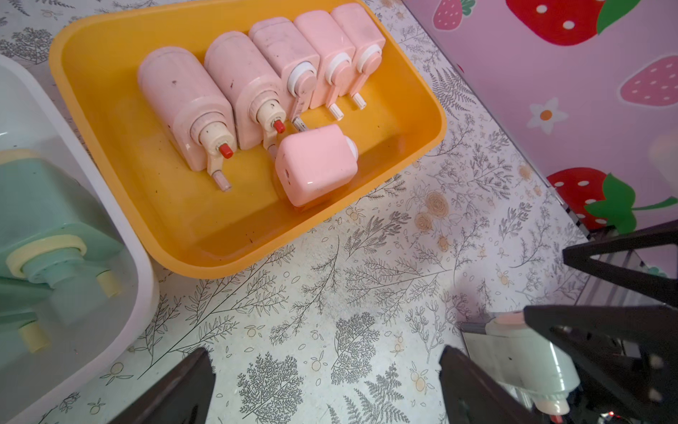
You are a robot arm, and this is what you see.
The estimated depth of the surface at [464, 69] from the camera is 0.527 meters.
When the surface at [48, 208] and the surface at [394, 286] are compared by camera distance, the farther is the surface at [394, 286].
The surface at [315, 243] and the surface at [210, 288] differ in depth, and the closer of them is the surface at [210, 288].
The surface at [214, 102] appears at a camera distance of 0.196 meters.
The estimated depth of the surface at [146, 287] from the camera is 0.153 meters.
Measured point to point, the surface at [146, 287] and the surface at [210, 288] are 0.075 meters apart.
